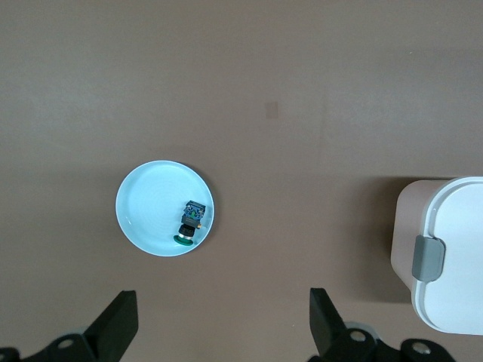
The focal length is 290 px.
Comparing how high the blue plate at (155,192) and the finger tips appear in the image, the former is higher.
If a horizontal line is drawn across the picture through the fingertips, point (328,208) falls above it.
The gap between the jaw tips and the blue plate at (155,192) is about 422 mm.
